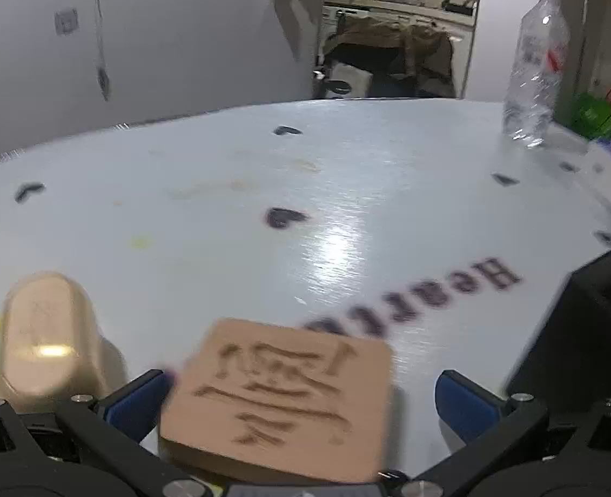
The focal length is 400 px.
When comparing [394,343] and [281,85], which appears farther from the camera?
[281,85]

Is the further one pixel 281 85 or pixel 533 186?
pixel 281 85

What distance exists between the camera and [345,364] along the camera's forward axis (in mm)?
133

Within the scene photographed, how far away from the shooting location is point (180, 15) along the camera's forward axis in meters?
0.822

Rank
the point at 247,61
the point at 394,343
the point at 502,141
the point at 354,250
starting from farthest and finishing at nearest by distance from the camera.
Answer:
1. the point at 247,61
2. the point at 502,141
3. the point at 354,250
4. the point at 394,343

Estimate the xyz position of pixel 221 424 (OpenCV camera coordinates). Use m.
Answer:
(-0.026, 0.053, 0.112)

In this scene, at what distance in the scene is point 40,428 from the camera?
73 mm

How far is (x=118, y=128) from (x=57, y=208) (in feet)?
0.557

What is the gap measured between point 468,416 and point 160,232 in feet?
0.667

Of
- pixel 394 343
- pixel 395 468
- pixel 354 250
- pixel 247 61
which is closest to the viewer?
pixel 395 468

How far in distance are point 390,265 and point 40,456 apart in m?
0.201

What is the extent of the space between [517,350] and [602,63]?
7.065 feet

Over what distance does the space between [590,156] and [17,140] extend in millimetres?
1110

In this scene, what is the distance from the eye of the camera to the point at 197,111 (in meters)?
0.980

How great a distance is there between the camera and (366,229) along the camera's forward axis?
259 millimetres

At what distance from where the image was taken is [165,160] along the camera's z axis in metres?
0.330

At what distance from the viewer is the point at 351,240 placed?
0.811 ft

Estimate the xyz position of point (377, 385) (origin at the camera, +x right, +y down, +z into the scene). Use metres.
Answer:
(0.024, 0.045, 0.127)

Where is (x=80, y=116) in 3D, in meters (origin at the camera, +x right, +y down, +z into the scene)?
(-0.541, -0.331, 0.833)

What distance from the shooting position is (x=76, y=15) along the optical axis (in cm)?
70.0

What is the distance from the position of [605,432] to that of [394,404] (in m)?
0.093

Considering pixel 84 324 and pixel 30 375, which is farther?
pixel 84 324

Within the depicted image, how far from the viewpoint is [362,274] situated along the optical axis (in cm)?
22.1
